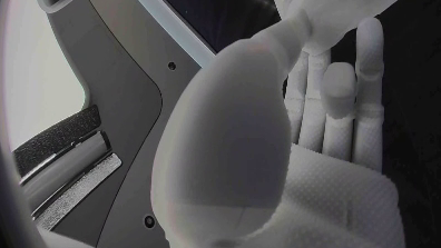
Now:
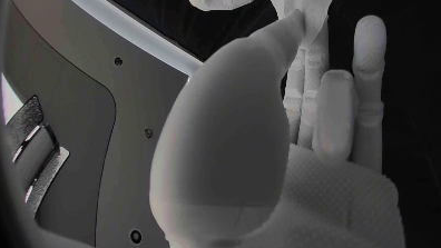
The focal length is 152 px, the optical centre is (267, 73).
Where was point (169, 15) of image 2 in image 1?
[225, 37]
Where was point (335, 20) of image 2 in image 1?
[384, 89]
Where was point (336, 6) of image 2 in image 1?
[387, 74]
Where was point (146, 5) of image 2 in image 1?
[205, 22]
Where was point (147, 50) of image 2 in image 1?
[200, 64]
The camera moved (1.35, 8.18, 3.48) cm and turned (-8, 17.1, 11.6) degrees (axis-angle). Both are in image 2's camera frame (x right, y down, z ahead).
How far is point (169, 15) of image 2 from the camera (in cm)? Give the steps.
Match in image 1: (225, 37)
Lens distortion: too large to triangulate
Estimated depth ≈ 118.6 cm
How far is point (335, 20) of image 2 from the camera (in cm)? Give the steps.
Match in image 1: (384, 89)
Lens distortion: too large to triangulate
Estimated depth ≈ 66.2 cm
